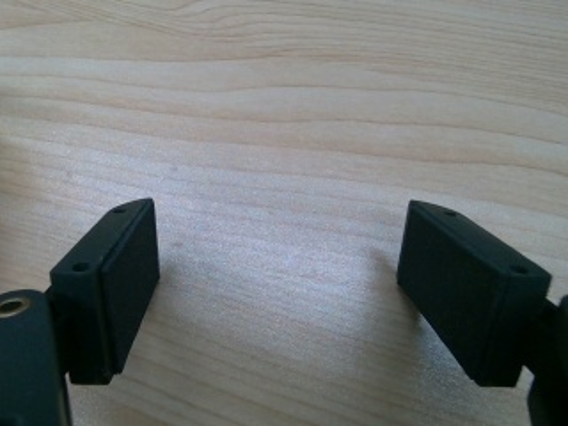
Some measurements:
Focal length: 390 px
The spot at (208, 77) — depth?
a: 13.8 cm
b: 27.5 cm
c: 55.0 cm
a
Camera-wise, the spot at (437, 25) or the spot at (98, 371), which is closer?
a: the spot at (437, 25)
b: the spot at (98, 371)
b
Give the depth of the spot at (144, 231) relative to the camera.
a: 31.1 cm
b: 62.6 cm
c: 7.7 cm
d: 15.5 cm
c
